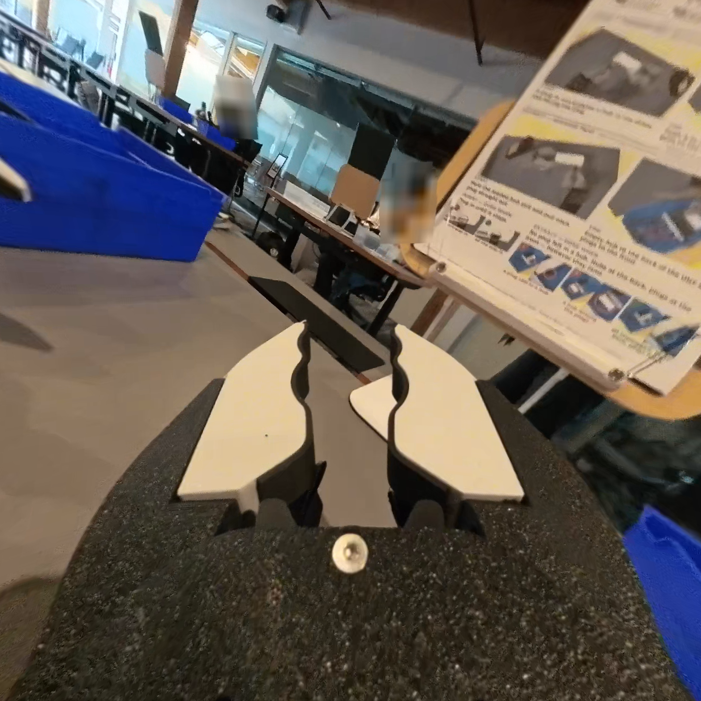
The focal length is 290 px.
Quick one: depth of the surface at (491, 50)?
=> Close to 3.164m.
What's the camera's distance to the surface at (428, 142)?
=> Depth: 3.697m.
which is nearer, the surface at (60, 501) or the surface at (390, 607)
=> The surface at (390, 607), by the look of it.
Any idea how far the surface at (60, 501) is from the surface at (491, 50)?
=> Roughly 4.775m in a straight line.
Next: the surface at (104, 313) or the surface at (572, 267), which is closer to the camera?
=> The surface at (104, 313) is nearer the lens.
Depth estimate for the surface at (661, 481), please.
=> Roughly 2.014m from the viewpoint.
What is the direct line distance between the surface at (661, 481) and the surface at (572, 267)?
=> Straight line: 2.744m.
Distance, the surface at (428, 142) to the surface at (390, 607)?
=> Just about 4.621m.
